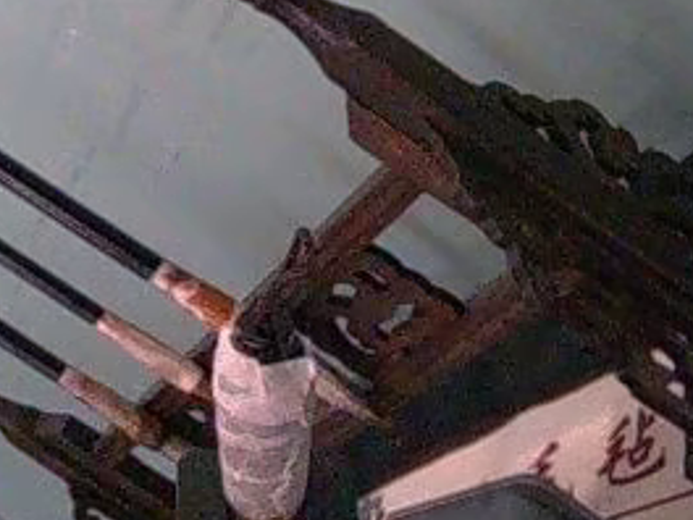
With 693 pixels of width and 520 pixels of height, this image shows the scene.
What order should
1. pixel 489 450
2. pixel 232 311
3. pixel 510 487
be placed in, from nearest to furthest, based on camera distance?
pixel 510 487 < pixel 232 311 < pixel 489 450

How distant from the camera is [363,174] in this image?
43.5 cm

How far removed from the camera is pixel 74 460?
41.2 cm

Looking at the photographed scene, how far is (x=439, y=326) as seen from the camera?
0.987 feet

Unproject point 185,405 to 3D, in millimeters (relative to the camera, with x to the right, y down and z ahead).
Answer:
(-57, 51, 367)

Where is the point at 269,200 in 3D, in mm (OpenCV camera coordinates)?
(-35, -27, 464)

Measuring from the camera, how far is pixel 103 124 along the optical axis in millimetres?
457

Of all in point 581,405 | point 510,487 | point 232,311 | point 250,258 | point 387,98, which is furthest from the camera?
point 250,258

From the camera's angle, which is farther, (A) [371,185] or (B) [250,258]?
(B) [250,258]

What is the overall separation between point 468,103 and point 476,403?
0.175 m

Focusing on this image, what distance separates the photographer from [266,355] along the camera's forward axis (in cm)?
14.1

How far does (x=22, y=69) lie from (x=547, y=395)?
10.25 inches

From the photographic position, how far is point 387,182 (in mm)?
266

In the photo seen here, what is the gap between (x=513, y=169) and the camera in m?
0.247

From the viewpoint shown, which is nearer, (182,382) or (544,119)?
(544,119)

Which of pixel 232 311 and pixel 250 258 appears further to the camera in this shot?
pixel 250 258

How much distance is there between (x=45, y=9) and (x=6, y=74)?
52 mm

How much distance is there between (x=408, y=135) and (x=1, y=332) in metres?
0.179

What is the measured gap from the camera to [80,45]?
423 mm

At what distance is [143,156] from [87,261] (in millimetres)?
97

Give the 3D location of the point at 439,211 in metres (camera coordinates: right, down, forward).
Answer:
(0.038, -0.021, 0.442)

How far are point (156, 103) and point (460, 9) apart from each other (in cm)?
14.5

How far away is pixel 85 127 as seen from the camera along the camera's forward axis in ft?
1.515
